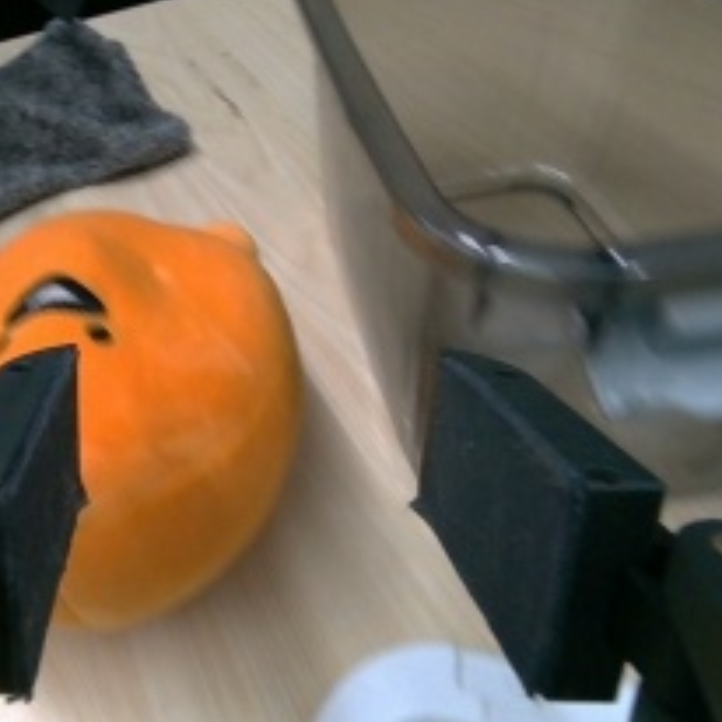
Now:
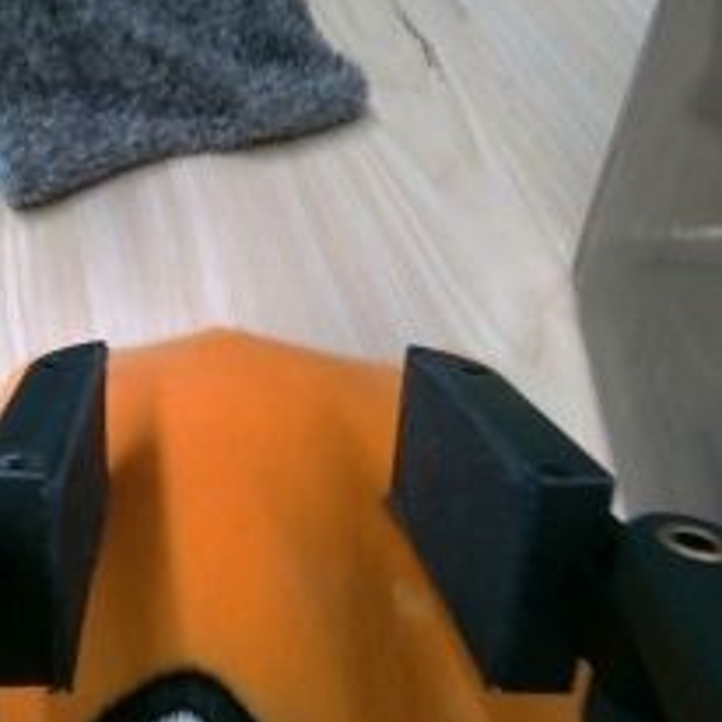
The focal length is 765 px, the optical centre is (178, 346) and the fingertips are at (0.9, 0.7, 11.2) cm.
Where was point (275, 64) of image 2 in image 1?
[126, 123]
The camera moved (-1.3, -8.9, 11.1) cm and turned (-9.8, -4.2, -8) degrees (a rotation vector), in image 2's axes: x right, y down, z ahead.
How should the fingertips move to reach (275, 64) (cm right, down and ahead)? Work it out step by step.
Match in image 1: (126, 123)
Lens distortion: small
Without the rotation = (126, 123) rotated by (9.8, 4.2, 8) degrees = (224, -29)
Parallax in y = -29 - 64 = -93 px
Pixels from centre = -29 - 346 = -375 px
Depth = (focal length * move down - pixels from centre * move ahead) / parallax = (765 * (-8.9) - (-375) * 11.1) / (-93) = (-6808.5 - (-4162.5)) / (-93) = -2646 / (-93) = 28.5 cm
Right of the camera = (x - centre x) * depth / focal length = (275 - 178) * 28.5 / 765 = 3.6 cm
Down from the camera = (y - centre y) * depth / focal length = (64 - 346) * 28.5 / 765 = -10.5 cm
Offset = (right, down, depth) - fingertips = (3.6, -10.5, 28.5) - (0.9, 0.7, 11.2) = (2.7, -11.2, 17.3) cm
Is that point where the fingertips would close? no
